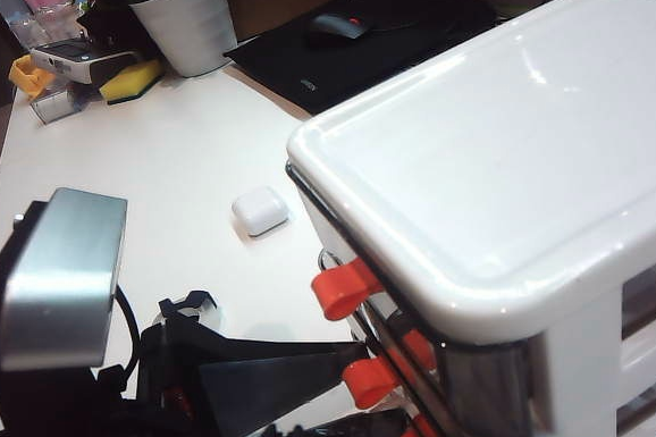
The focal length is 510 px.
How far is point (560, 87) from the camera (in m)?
0.165
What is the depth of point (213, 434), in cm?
21.6
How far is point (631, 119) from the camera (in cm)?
14.0
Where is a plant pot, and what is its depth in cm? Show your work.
Pixel: (187, 20)
Edge pixels: (156, 43), (229, 15)
Apparent size = √((229 - 156)² + (43 - 15)²) = 78 px
Real size ≈ 13.2 cm
Distance = focal length × real size / apparent size = 510 × 13.2 / 78 = 86.3 cm
